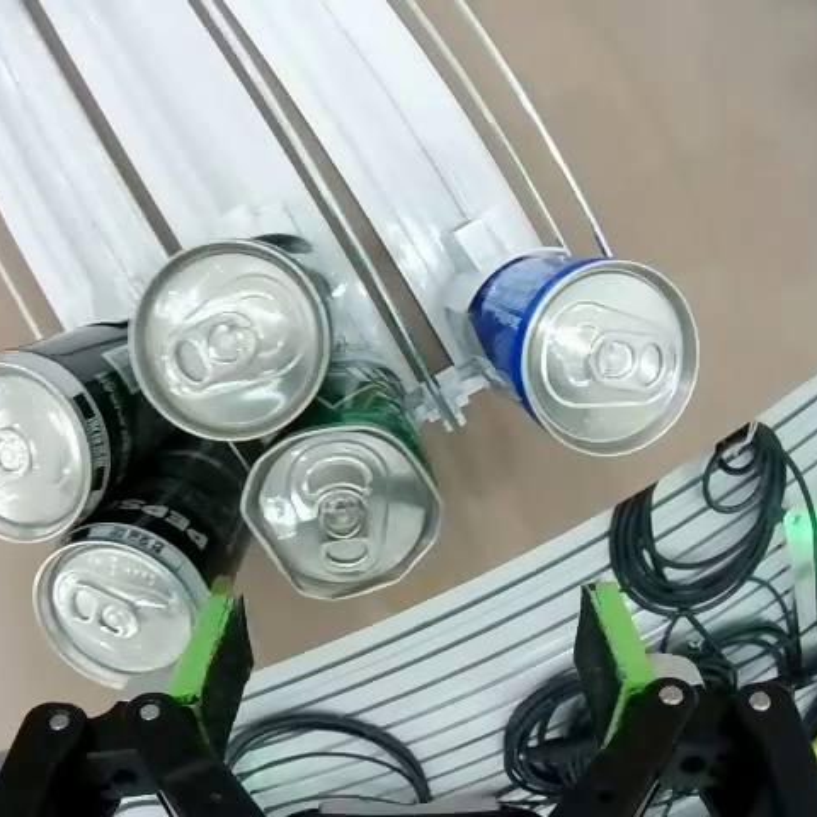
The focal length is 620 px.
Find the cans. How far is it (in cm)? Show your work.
Pixel: (230, 339)
Endpoints: (219, 241), (241, 439)
Size in pixels = √((241 - 219)² + (439 - 241)²) = 199 px
Physical size ≈ 5.0 cm
Distance from the camera = focal length · physical size / size in pixels = 620 · 5.0 / 199 = 15.6 cm
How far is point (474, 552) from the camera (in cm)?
31.7
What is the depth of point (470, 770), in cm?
53.5
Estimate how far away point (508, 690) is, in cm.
50.7
